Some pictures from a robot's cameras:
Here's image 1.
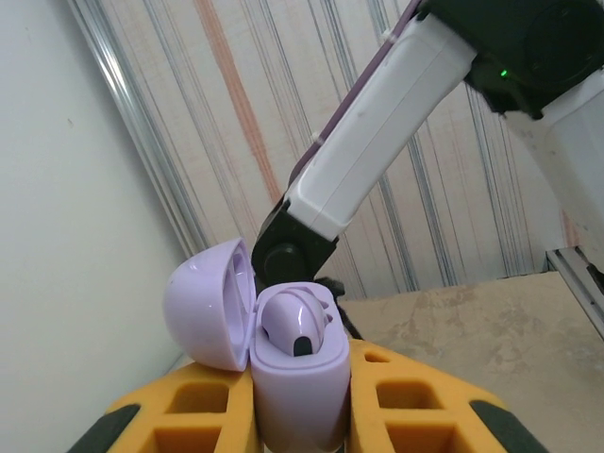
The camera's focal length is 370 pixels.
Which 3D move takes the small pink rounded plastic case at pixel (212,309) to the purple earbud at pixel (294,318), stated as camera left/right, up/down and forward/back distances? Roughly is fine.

Right by 15 millimetres / down by 3 millimetres / forward by 5 millimetres

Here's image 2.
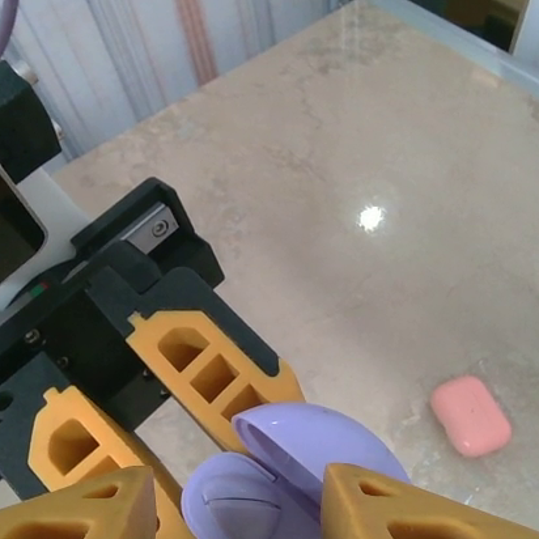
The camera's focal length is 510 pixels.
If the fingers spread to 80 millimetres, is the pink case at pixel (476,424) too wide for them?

No

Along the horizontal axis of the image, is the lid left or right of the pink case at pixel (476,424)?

Left

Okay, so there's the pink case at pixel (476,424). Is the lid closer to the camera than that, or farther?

Closer

